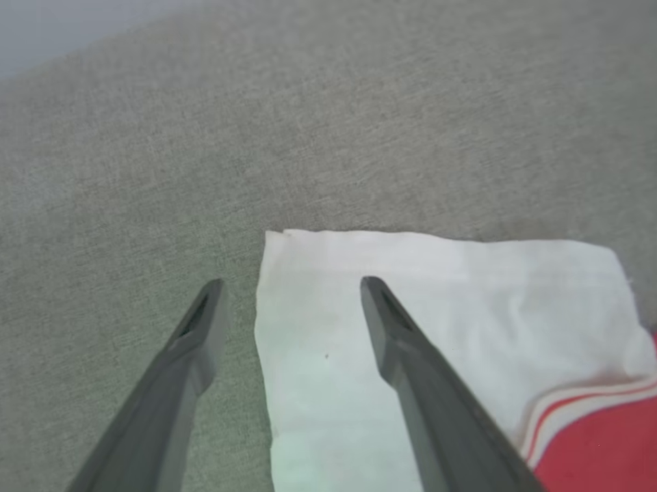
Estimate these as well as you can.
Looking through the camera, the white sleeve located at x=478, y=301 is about 15.3 cm away.
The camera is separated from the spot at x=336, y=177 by 15.5 cm.
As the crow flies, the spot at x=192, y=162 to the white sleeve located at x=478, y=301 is 14.4 cm.
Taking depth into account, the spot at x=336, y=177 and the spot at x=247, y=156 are 4.3 cm apart.
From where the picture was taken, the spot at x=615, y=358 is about 15.6 cm away.
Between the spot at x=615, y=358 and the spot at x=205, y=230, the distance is 19.2 cm.
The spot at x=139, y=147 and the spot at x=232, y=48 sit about 6.7 cm from each other.
